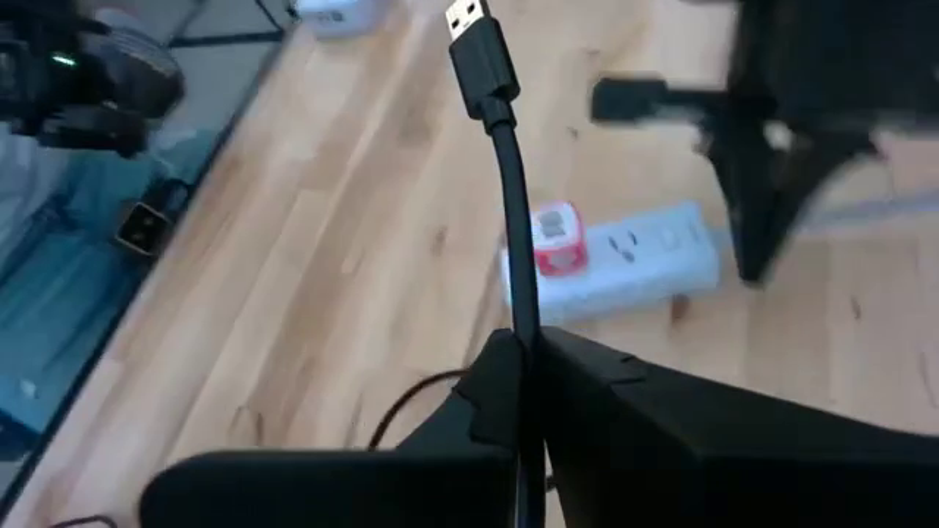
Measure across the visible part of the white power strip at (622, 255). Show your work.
Real size ≈ 5.5 cm
Edges: (615, 222), (634, 305)
Size in the image = √((634 - 615)² + (305 - 222)²) = 85 px
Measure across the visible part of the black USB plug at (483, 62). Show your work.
Real size ≈ 1.4 cm
Edges: (455, 72), (508, 55)
Size in the image = √((508 - 455)² + (72 - 55)²) = 56 px
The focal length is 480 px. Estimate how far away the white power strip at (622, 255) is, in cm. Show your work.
Distance = focal length · real size / size in the image = 480 · 5.5 / 85 = 31.1 cm
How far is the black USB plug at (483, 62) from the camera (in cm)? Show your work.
Distance = focal length · real size / size in the image = 480 · 1.4 / 56 = 12.0 cm
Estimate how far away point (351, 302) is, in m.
0.39
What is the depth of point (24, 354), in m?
0.57
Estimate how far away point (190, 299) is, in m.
0.45
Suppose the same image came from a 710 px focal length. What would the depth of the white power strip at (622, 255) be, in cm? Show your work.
Distance = focal length · real size / size in the image = 710 · 5.5 / 85 = 45.9 cm
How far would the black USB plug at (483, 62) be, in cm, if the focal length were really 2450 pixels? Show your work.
Distance = focal length · real size / size in the image = 2450 · 1.4 / 56 = 61.2 cm
